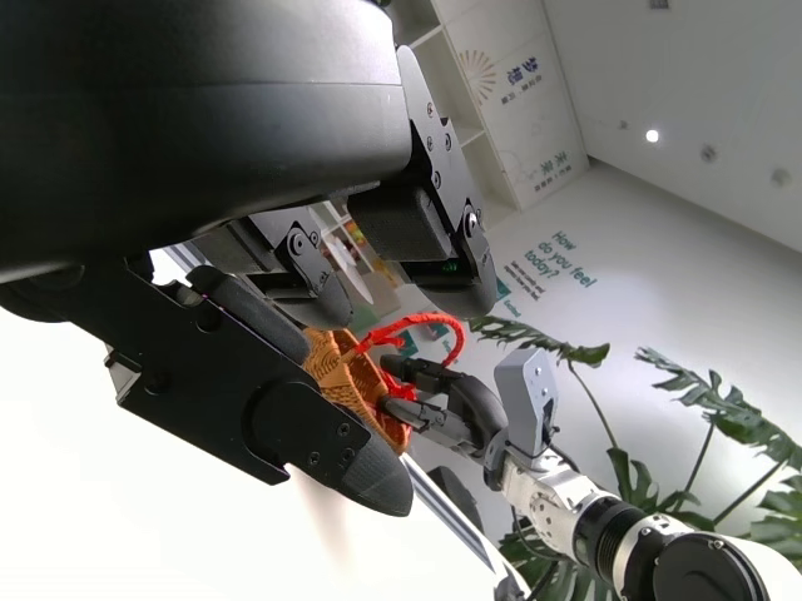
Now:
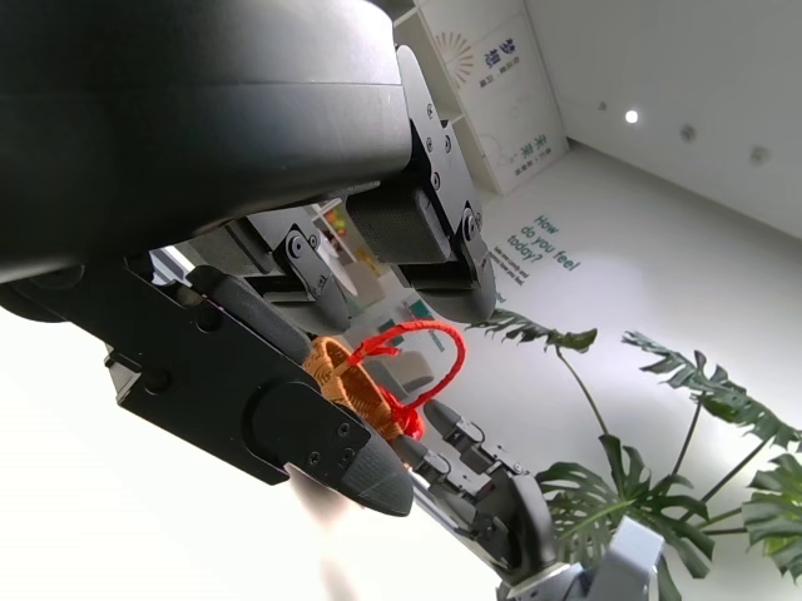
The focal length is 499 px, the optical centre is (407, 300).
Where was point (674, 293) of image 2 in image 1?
[691, 313]
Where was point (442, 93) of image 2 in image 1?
[464, 109]
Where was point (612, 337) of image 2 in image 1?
[624, 352]
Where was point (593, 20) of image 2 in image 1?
[615, 40]
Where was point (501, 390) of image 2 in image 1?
hidden
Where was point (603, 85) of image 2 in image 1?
[624, 104]
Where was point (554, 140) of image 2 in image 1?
[574, 158]
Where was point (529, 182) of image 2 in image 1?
[548, 198]
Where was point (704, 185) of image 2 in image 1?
[725, 206]
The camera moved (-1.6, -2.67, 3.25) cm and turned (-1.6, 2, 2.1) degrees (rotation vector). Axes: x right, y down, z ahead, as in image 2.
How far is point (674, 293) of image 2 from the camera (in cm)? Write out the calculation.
Match in image 1: (691, 313)
Lens distortion: small
Without the rotation = (691, 313) rotated by (1.6, -2, -2.1) degrees = (668, 289)
Disparity in x = 668 - 674 = -6 px, too small to triangulate
Depth ≈ 287.1 cm
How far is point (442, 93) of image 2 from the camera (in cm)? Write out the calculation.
Match in image 1: (464, 109)
Lens distortion: small
Without the rotation = (464, 109) rotated by (1.6, -2, -2.1) degrees = (440, 92)
Disparity in x = 440 - 442 = -2 px, too small to triangulate
Depth ≈ 379.7 cm
